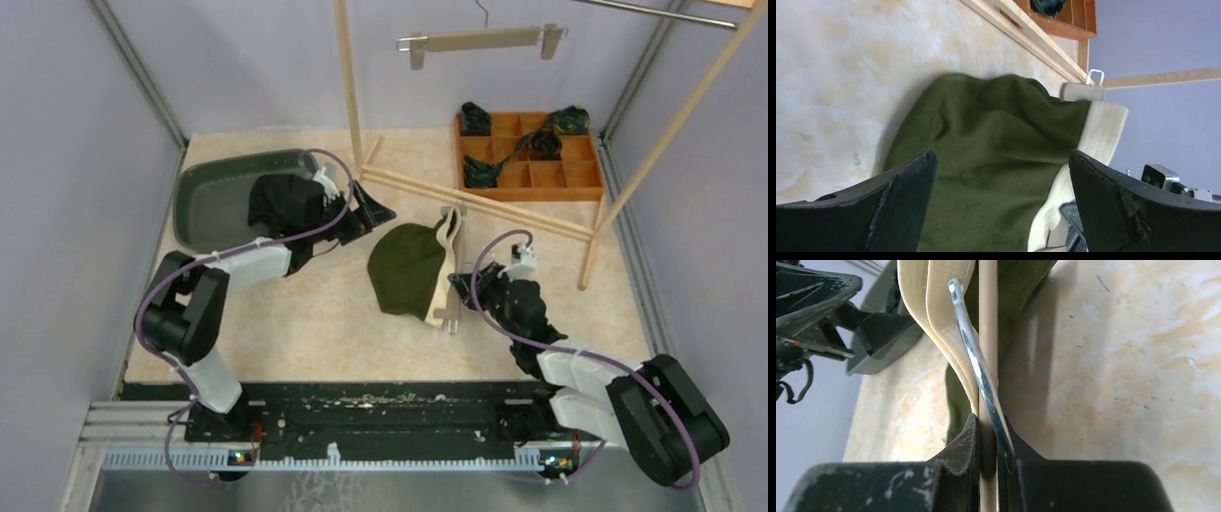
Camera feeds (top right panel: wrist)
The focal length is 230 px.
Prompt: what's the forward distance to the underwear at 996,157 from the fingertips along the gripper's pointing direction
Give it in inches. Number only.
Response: 2.6

